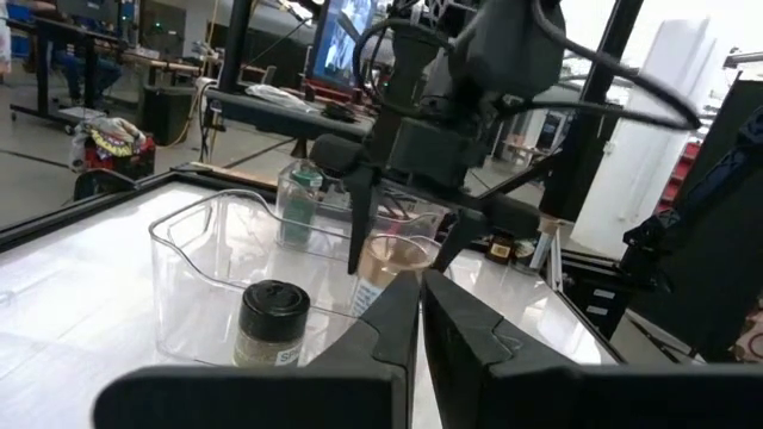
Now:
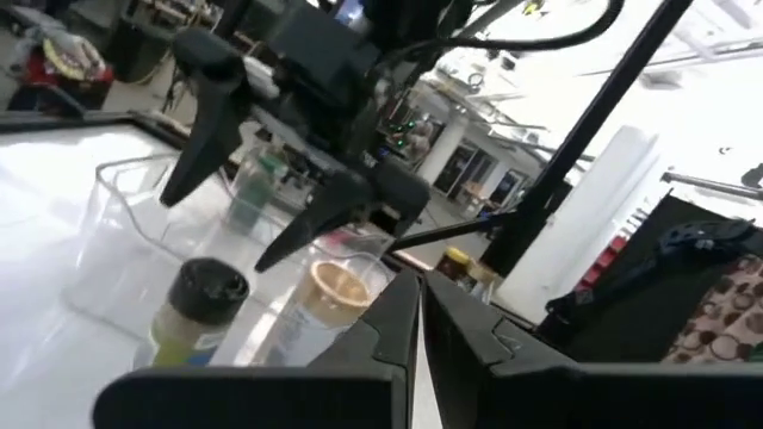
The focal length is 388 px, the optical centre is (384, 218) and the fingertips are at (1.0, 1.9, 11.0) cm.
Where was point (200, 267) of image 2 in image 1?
[260, 291]
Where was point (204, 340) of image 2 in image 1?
[282, 356]
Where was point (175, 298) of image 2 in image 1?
[245, 325]
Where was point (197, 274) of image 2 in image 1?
[258, 298]
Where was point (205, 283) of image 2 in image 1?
[268, 304]
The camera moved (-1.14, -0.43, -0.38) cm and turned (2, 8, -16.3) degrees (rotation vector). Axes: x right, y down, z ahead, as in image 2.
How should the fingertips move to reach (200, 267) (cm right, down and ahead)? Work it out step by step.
Match in image 1: (260, 291)
Lens distortion: small
With the camera's turn undone = (260, 291) rotated by (-2, -8, 16.3) degrees = (178, 261)
Parallax in x = 178 - 200 = -22 px
Pixels from centre = 178 - 384 = -206 px
Depth = (focal length · move right - pixels from centre · move ahead) / parallax = (388 · (-1.14) - (-206) · (-0.38)) / (-22) = (-442.32 - 78.28) / (-22) = -520.6 / (-22) = 23.7 cm
Right of the camera = (x - centre x) · depth / focal length = (200 - 384) · 23.7 / 388 = -11.2 cm
Down from the camera = (y - centre y) · depth / focal length = (267 - 218) · 23.7 / 388 = 3.0 cm
Offset = (right, down, depth) - fingertips = (-11.2, 3.0, 23.7) - (1.0, 1.9, 11.0) = (-12.2, 1.1, 12.7) cm
Between the fingers? no
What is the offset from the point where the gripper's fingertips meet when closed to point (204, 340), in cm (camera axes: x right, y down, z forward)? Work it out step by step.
Match in image 1: (282, 356)
Lens distortion: small
With the camera's turn undone = (282, 356) rotated by (-2, -8, 16.3) degrees = (181, 335)
Parallax in x = 181 - 204 = -23 px
Pixels from centre = 181 - 384 = -203 px
Depth = (focal length · move right - pixels from centre · move ahead) / parallax = (388 · (-1.14) - (-203) · (-0.38)) / (-23) = (-442.32 - 77.14) / (-23) = -519.46 / (-23) = 22.6 cm
Right of the camera = (x - centre x) · depth / focal length = (204 - 384) · 22.6 / 388 = -10.5 cm
Down from the camera = (y - centre y) · depth / focal length = (340 - 218) · 22.6 / 388 = 7.1 cm
Offset = (right, down, depth) - fingertips = (-10.5, 7.1, 22.6) - (1.0, 1.9, 11.0) = (-11.5, 5.2, 11.6) cm
Between the fingers? no
